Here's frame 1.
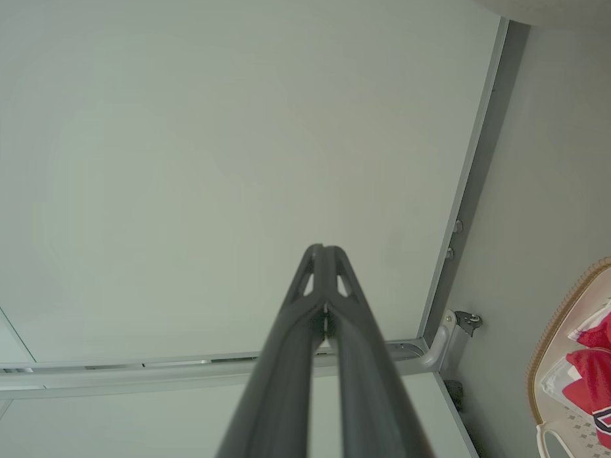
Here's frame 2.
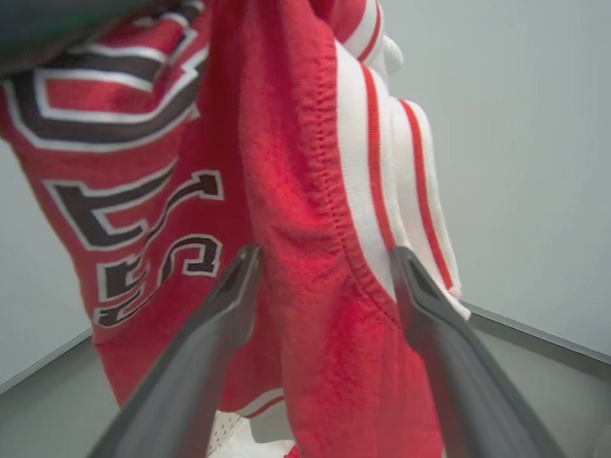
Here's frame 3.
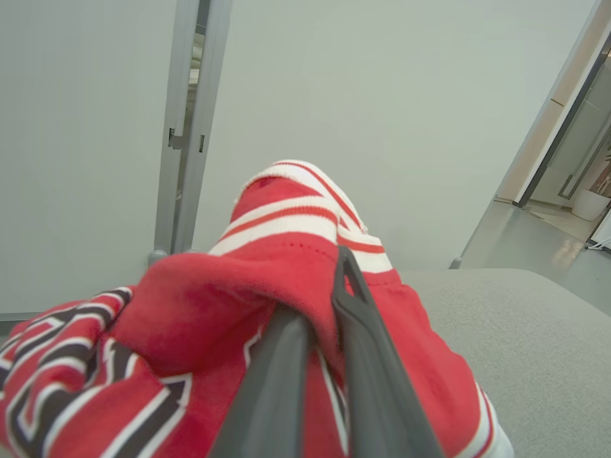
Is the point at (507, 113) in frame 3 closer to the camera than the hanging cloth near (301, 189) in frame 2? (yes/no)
No.
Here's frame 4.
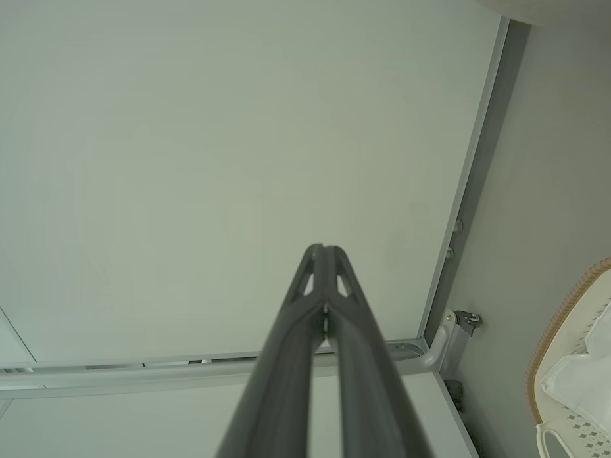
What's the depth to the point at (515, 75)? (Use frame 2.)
About 48.8 cm.
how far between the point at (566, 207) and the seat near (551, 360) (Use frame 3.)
About 461.6 cm.
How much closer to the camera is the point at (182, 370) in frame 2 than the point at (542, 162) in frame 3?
345.1 cm.
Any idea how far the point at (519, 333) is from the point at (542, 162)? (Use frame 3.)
About 387.5 cm.
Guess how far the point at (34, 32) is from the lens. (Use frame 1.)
About 52.6 cm.
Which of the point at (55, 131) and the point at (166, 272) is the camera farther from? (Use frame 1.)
The point at (166, 272).
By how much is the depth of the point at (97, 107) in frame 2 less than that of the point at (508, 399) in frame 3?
31.8 cm.
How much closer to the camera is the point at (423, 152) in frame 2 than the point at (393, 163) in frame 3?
71.9 cm.
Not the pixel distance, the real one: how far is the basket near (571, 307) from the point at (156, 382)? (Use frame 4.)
About 91.0 cm.
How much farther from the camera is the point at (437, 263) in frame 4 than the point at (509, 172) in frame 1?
18.0 cm.
